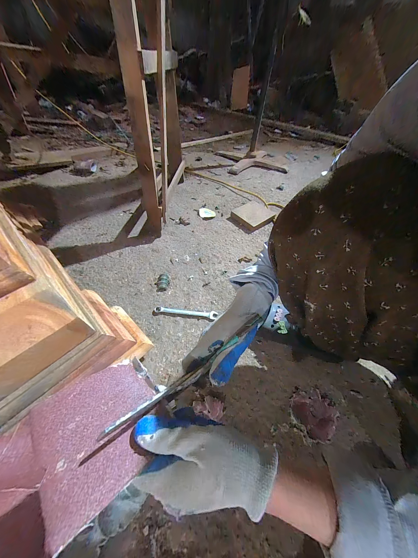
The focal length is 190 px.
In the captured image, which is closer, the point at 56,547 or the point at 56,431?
the point at 56,547

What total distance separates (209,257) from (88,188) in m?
0.80

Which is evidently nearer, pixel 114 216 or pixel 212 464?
pixel 212 464

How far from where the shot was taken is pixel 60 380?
34.6 centimetres

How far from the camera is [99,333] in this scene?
0.38 meters

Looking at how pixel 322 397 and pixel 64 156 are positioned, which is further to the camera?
pixel 64 156

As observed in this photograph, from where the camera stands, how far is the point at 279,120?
1.98 metres

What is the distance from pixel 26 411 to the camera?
12.68 inches

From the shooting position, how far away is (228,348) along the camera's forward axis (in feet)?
0.76

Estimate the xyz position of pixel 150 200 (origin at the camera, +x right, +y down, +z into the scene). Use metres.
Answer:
(-0.202, -0.270, 0.645)

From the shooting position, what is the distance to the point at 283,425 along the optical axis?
39.3cm

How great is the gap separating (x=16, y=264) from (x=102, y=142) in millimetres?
1509

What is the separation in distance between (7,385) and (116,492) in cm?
28.7

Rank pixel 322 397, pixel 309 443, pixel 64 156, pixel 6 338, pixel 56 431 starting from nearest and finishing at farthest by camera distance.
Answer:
pixel 56 431, pixel 6 338, pixel 309 443, pixel 322 397, pixel 64 156

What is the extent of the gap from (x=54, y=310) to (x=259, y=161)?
57.72 inches

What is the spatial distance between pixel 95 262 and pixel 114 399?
0.55 m

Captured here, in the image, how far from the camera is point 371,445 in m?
0.37

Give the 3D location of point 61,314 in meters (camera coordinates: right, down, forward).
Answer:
(-0.246, 0.060, 0.313)

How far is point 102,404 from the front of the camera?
187mm

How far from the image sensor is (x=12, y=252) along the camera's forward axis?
0.33 metres

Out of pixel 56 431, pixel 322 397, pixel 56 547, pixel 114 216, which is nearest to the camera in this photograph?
pixel 56 547

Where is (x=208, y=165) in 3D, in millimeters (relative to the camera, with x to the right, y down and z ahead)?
(-1, -771, 1274)

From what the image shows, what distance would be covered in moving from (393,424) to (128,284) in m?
0.73
